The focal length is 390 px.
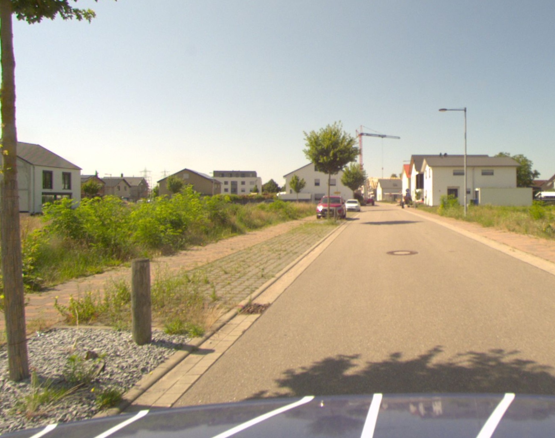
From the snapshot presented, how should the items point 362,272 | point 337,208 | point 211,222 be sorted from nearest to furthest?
point 362,272, point 211,222, point 337,208

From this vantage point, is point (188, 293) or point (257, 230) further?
point (257, 230)

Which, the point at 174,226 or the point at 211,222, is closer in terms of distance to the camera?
the point at 174,226

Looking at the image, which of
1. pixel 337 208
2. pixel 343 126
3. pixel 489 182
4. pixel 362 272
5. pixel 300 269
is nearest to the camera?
pixel 362 272

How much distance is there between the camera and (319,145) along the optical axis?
22395 mm

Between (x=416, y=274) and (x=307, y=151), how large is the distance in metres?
16.7

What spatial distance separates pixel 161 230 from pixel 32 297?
4966 millimetres

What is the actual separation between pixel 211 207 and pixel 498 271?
459 inches

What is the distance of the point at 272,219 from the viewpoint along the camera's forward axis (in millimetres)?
23510

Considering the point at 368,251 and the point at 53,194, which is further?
the point at 53,194

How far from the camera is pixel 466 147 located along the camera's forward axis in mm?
20314

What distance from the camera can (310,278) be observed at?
824 cm

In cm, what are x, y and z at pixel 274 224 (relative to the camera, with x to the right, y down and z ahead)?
(7, 31, 2209)

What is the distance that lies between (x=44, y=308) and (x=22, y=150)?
200ft

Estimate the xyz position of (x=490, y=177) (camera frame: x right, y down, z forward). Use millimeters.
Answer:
(29365, -5706, 48416)

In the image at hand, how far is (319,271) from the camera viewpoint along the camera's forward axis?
8953 mm

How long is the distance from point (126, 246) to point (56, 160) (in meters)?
58.9

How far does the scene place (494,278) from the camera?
688cm

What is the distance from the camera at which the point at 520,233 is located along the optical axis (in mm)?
12908

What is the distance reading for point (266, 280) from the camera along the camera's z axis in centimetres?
819

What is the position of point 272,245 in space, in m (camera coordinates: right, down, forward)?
(-0.01, 0.89, 13.67)

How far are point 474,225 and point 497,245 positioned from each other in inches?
279

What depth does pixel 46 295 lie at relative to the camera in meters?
7.60
